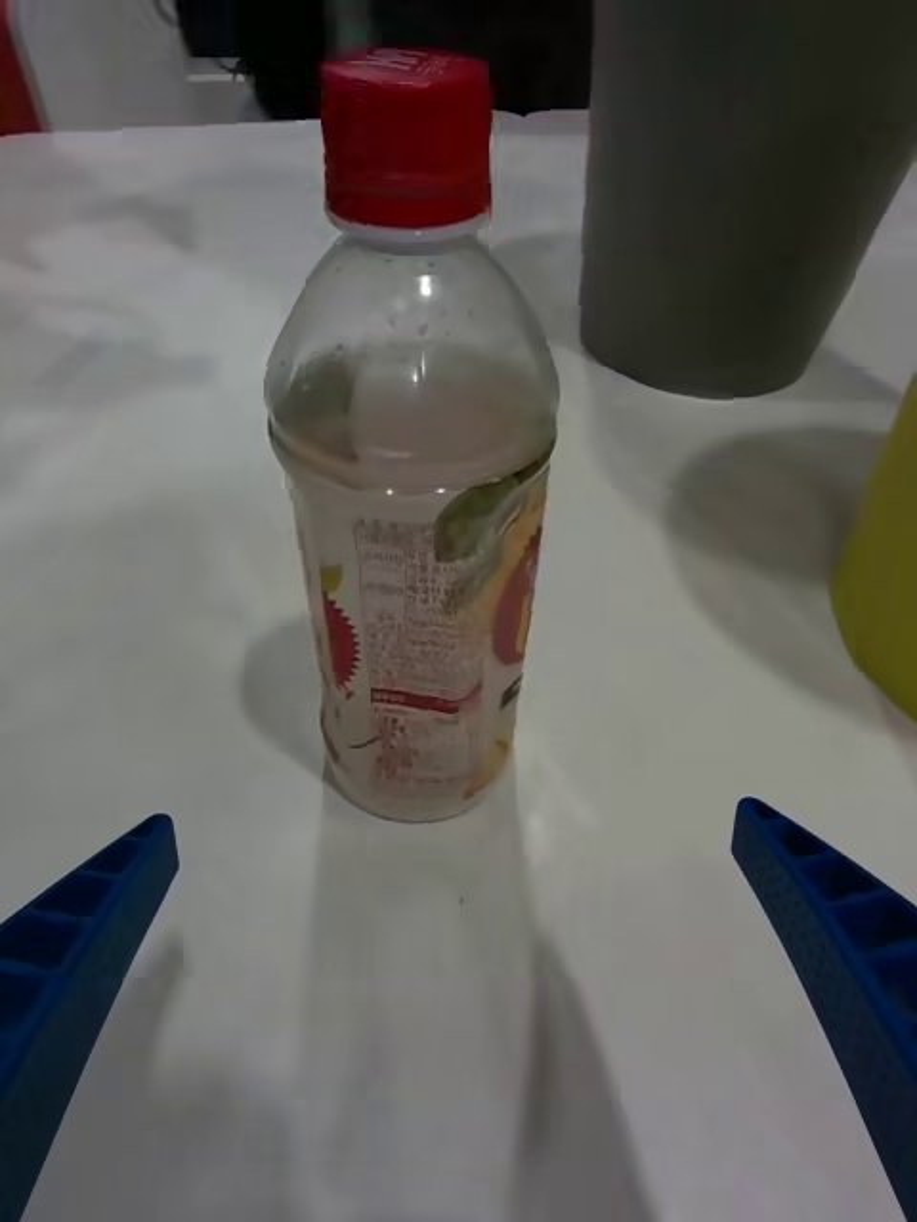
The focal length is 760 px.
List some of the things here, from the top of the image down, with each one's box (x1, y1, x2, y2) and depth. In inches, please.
gray cup: [581, 0, 917, 397], 14.0 in
plastic bottle with red cap: [266, 50, 558, 821], 5.7 in

